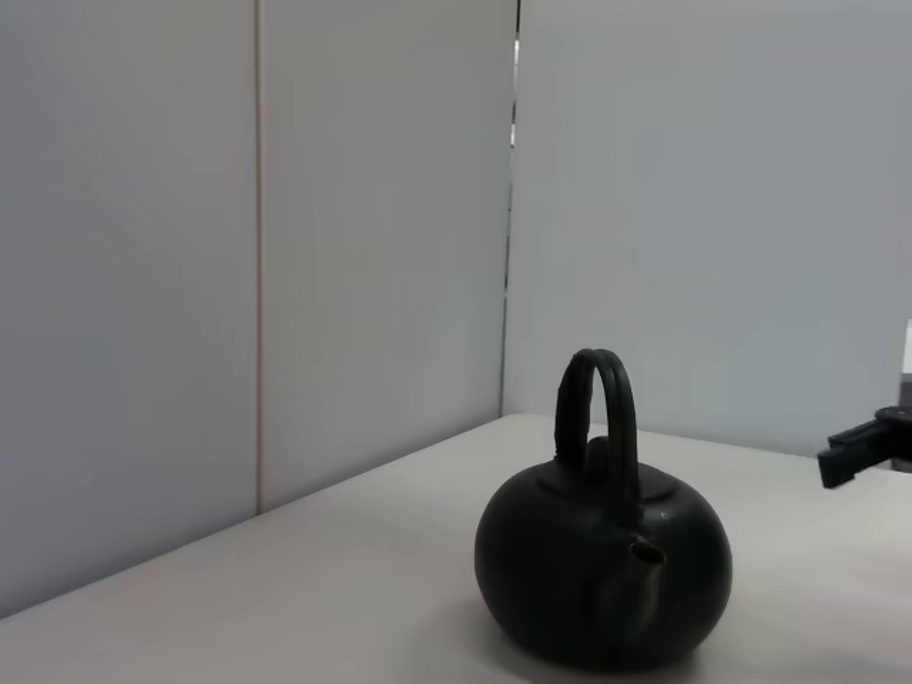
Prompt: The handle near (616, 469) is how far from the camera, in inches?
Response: approx. 16.9 in

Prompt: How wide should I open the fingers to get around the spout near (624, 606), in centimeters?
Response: approx. 2.6 cm

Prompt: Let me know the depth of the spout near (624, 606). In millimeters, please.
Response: approx. 410 mm

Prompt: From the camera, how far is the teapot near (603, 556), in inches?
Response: approx. 16.3 in

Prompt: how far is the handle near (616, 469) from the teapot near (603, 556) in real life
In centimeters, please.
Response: approx. 4.3 cm

